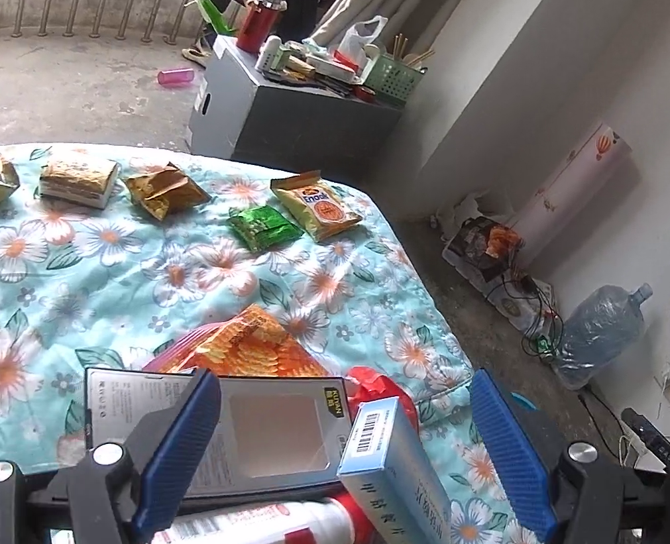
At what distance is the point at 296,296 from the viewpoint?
399mm

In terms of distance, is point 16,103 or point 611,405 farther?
point 611,405

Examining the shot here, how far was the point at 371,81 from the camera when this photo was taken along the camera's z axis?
3.958 feet

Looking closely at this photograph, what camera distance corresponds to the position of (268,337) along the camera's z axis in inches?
12.88

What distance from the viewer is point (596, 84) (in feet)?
4.428

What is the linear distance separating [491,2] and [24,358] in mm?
1502

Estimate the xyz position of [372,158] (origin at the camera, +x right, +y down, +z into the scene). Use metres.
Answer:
(0.132, -0.409, 1.417)

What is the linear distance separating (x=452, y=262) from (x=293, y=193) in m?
1.181

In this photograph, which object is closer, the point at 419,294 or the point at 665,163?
the point at 419,294

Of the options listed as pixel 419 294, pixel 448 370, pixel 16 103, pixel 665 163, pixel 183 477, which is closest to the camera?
pixel 183 477

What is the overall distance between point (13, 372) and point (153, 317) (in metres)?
0.129

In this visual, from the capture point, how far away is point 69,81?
4.183 feet

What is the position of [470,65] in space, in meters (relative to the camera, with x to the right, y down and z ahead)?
(0.458, -0.704, 1.203)

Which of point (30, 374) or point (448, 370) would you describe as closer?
point (30, 374)

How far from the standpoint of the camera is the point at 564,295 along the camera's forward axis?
63.39 inches

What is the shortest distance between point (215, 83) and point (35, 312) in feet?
3.465

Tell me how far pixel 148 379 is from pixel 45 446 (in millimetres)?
97

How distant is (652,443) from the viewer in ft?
1.152

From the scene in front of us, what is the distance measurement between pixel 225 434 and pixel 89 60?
192.3 centimetres

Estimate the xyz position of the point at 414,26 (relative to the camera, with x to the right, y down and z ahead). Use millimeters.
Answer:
(296, -935, 1324)

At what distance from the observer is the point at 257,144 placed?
109.1 cm

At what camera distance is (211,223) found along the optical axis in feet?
1.361

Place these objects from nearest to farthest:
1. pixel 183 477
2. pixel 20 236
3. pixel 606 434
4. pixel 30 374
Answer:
pixel 183 477 < pixel 30 374 < pixel 20 236 < pixel 606 434
